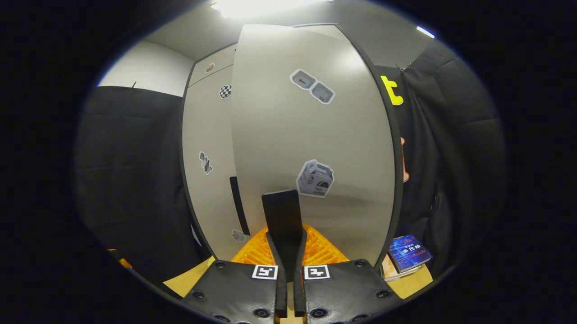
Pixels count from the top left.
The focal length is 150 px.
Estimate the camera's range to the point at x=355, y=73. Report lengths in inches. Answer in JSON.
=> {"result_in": 8.0}
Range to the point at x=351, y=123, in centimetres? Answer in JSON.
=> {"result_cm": 21.1}
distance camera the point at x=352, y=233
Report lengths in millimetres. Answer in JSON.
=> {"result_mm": 222}
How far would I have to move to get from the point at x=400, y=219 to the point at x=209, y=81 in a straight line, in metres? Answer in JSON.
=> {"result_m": 1.231}
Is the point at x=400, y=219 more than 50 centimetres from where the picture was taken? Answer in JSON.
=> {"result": true}
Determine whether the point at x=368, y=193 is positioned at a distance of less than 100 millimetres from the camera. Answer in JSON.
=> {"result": false}
